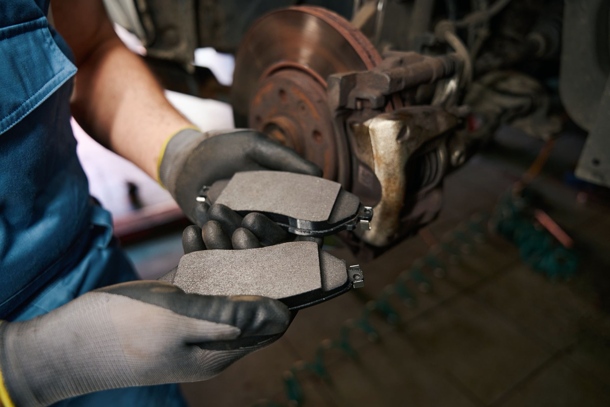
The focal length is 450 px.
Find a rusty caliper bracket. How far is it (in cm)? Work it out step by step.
Position in the image: (393, 140)
Edge pixels: (389, 53), (399, 235)
Size in the image = sqrt((399 - 389)^2 + (235 - 53)^2) = 182 px
Real size: about 20.3 cm
Depth = focal length * real size / size in the image = 450 * 20.3 / 182 = 50.2 cm
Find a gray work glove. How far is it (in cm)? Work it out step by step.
Position in the image: (220, 163)
Edge pixels: (159, 174), (315, 164)
Size in the image = sqrt((315 - 159)^2 + (174 - 164)^2) = 156 px
Real size: about 18.2 cm
Depth = focal length * real size / size in the image = 450 * 18.2 / 156 = 52.5 cm
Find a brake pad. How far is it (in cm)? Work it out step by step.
Position in the image: (267, 274)
Edge pixels: (163, 276), (362, 276)
Size in the image = 362 - 163 = 199 px
Real size: about 17.0 cm
Depth = focal length * real size / size in the image = 450 * 17.0 / 199 = 38.4 cm
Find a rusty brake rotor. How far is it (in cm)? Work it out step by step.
Position in the image: (299, 80)
Edge pixels: (295, 7), (301, 155)
Size in the image = sqrt((301 - 295)^2 + (155 - 7)^2) = 148 px
Real size: about 18.8 cm
Depth = focal length * real size / size in the image = 450 * 18.8 / 148 = 57.2 cm
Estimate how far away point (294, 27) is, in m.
0.583
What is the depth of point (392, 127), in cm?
46.9
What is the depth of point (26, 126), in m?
0.401
